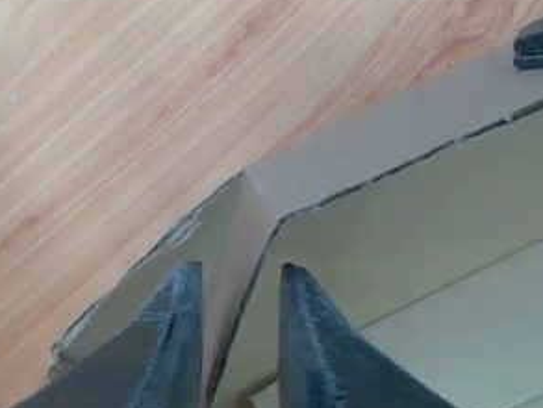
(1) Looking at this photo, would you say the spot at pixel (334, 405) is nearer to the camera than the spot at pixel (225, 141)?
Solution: Yes.
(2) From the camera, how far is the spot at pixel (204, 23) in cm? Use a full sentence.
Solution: The spot at pixel (204, 23) lies at roughly 40.4 cm from the camera.
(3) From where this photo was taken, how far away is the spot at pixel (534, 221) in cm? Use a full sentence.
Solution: The spot at pixel (534, 221) has a depth from the camera of 33.8 cm.
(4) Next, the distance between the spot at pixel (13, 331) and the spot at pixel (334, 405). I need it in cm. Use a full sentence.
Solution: distance from the spot at pixel (13, 331) to the spot at pixel (334, 405) is roughly 31.8 cm
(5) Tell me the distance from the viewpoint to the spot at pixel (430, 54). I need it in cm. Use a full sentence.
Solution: The range from the camera to the spot at pixel (430, 54) is 39.1 cm.
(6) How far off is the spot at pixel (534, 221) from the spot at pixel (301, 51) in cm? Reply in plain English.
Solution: Straight-line distance, the spot at pixel (301, 51) to the spot at pixel (534, 221): 13.9 cm.
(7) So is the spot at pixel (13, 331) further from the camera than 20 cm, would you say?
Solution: Yes.
